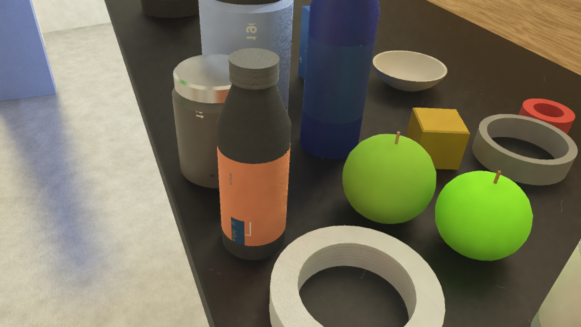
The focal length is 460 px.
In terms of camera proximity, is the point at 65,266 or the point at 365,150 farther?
the point at 65,266

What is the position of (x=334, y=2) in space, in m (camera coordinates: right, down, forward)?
(0.035, -0.128, 0.364)

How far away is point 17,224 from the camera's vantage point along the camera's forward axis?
1654 mm

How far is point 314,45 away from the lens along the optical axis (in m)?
0.390

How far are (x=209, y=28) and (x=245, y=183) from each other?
17.9cm

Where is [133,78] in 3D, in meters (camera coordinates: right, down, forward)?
(-0.194, -0.105, 0.564)

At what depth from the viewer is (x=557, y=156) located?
0.462 metres

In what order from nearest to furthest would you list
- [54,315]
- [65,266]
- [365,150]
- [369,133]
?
[365,150] → [369,133] → [54,315] → [65,266]

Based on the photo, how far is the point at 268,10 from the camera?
0.391 meters

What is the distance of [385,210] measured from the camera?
34.1 cm

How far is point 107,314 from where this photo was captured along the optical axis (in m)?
1.374

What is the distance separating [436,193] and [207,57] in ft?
0.770

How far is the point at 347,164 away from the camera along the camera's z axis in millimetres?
362

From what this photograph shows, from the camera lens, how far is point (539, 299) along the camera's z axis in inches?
12.64

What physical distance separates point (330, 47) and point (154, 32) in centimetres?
40.3

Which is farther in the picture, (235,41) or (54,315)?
(54,315)

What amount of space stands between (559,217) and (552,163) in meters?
0.053
